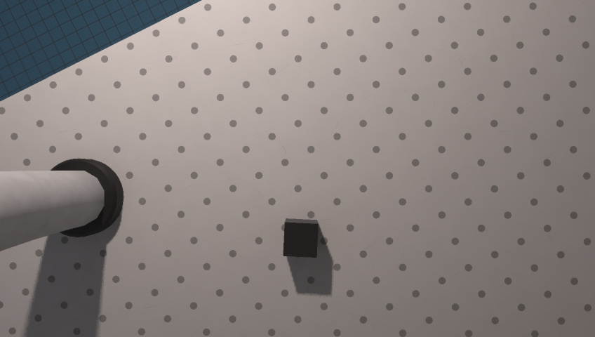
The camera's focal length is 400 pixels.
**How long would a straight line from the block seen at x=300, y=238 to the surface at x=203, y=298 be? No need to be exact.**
0.14 m.

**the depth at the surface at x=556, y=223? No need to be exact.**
0.47 m.

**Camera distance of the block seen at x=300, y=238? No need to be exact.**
0.44 m.

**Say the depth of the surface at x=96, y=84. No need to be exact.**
0.48 m.

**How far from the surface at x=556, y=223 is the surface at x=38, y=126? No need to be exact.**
0.62 m.

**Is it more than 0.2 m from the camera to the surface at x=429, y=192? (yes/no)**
Yes.

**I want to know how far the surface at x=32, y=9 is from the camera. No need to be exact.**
1.28 m.

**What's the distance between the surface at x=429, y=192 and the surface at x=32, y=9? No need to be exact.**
1.38 m.

